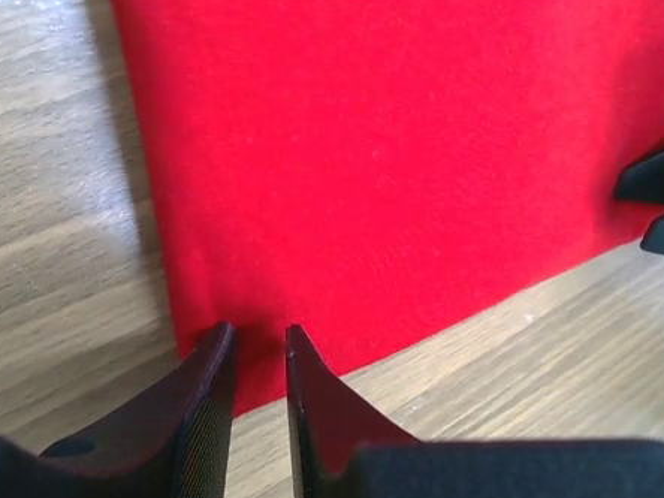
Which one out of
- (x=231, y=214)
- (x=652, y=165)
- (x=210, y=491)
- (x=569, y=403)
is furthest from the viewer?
(x=569, y=403)

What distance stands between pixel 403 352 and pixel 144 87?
0.383 feet

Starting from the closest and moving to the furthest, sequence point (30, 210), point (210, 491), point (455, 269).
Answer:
1. point (210, 491)
2. point (30, 210)
3. point (455, 269)

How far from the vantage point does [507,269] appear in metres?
0.211

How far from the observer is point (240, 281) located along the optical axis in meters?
0.147

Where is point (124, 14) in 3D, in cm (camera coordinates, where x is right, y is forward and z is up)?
(-4.2, 11.7, 4.8)

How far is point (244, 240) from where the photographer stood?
14.5 cm

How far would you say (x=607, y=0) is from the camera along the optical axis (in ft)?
0.675

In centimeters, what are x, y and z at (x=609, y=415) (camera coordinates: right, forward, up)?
(13.3, 29.0, -8.0)

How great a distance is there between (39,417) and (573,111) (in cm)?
19.1

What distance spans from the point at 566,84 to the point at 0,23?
0.171 m

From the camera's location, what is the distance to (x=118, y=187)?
0.414 feet

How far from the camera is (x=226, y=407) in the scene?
0.395 feet

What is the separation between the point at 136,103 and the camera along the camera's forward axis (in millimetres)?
124

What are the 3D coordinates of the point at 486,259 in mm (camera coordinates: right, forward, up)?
(52, 203, -4)

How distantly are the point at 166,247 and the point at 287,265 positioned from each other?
34mm

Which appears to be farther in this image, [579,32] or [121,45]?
[579,32]

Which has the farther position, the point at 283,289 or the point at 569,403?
the point at 569,403

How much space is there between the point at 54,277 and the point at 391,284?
3.81 inches

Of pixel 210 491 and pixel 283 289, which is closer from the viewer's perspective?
pixel 210 491

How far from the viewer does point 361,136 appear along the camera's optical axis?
159 millimetres

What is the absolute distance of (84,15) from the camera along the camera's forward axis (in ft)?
0.375

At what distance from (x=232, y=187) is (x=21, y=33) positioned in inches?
2.15
